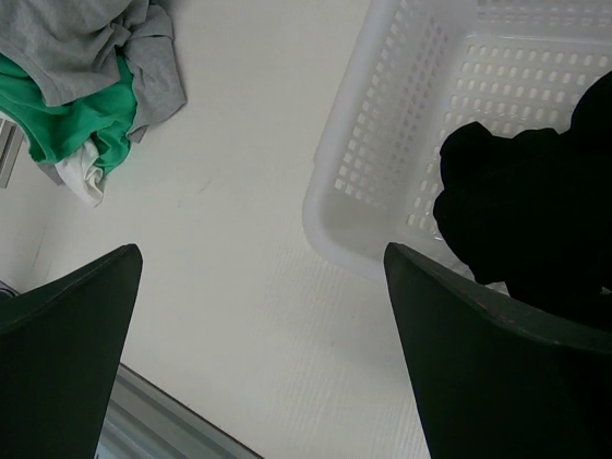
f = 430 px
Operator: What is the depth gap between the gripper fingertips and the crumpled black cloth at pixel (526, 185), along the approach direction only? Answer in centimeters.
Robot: 9.0 centimeters
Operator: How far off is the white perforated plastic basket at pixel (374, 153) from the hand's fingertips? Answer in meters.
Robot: 0.212 meters
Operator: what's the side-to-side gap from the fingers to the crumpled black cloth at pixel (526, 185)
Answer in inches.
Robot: Right: 6.3 inches
